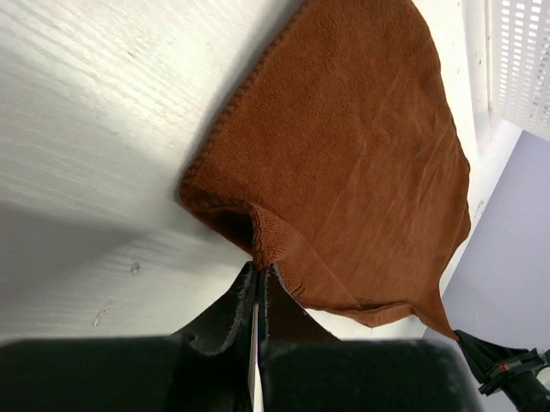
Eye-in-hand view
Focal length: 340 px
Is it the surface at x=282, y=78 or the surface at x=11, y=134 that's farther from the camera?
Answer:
surface at x=282, y=78
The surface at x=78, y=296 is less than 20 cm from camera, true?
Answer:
Yes
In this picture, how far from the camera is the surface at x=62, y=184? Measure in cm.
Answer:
11.4
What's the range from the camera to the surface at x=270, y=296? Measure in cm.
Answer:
9.9
